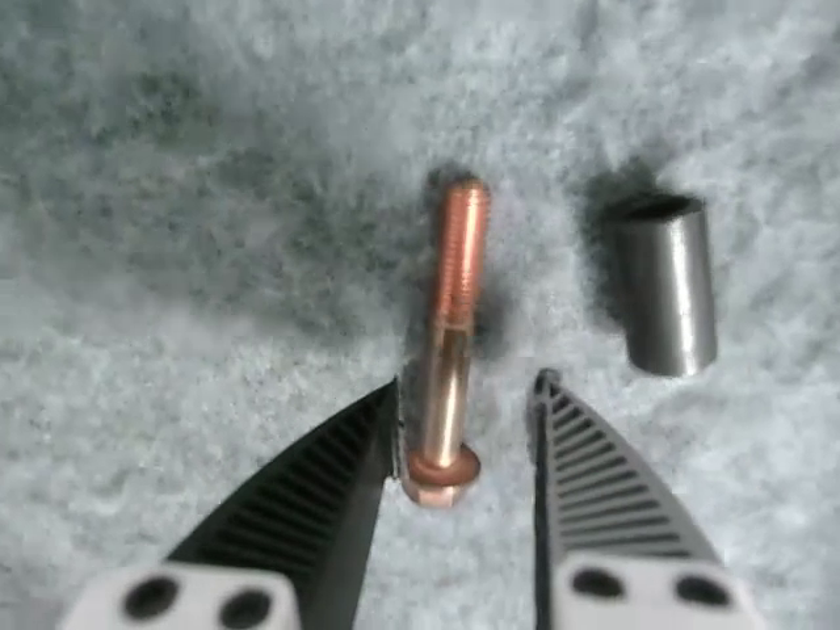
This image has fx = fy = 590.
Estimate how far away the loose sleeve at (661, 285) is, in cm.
11.7
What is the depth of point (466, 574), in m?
0.164
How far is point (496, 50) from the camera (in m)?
0.110
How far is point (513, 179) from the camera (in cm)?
11.9
